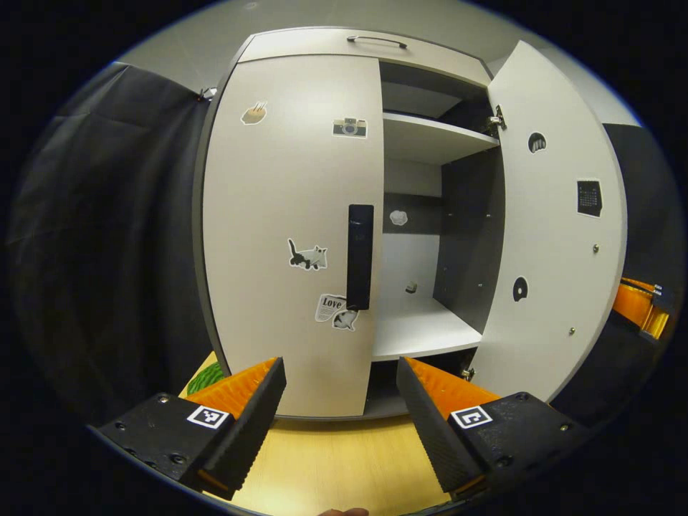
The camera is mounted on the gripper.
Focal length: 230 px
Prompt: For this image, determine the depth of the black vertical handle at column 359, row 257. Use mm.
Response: Roughly 269 mm.

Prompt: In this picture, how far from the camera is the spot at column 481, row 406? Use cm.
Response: Roughly 6.5 cm from the viewpoint.

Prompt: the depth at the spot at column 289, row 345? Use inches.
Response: That's 13.3 in.

